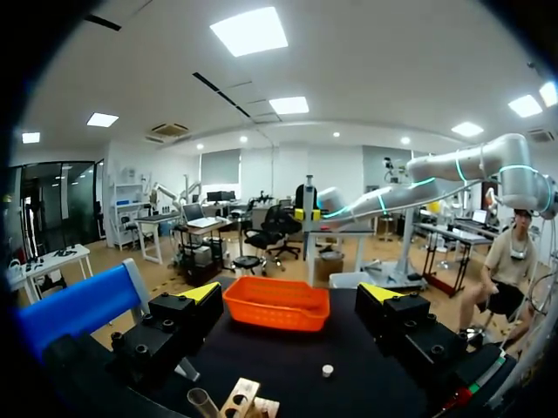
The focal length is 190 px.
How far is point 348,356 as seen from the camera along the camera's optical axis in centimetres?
33.3

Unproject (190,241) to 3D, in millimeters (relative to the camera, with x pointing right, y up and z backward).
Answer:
(-1109, -275, -1894)

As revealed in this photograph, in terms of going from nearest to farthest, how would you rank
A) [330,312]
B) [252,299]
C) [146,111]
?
[330,312], [252,299], [146,111]

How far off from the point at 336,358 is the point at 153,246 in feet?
13.400

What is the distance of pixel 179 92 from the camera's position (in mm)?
1852

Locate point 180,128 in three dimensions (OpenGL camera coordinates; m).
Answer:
(-2.321, 1.924, -3.158)

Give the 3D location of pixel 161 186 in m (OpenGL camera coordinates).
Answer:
(-1.838, 0.449, -2.221)

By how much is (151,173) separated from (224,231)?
2672 millimetres

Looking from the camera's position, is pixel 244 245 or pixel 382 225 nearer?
pixel 244 245

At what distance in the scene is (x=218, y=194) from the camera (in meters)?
5.684

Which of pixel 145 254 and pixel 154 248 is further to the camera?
pixel 154 248

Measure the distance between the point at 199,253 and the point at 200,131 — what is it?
9.839 ft

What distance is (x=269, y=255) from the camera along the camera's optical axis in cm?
307.4

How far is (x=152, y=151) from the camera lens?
3.839 meters

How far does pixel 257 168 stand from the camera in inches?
216.91

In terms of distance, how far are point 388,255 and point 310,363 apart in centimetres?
334.0

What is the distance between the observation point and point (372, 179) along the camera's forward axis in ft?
16.201

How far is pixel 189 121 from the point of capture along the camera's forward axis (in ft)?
9.870

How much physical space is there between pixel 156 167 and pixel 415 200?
18.398ft

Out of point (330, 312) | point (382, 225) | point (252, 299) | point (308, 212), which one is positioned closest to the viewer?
point (308, 212)

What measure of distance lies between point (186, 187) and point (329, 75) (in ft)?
9.022

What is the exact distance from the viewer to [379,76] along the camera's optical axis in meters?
1.587

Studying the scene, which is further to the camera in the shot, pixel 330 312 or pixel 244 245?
pixel 244 245
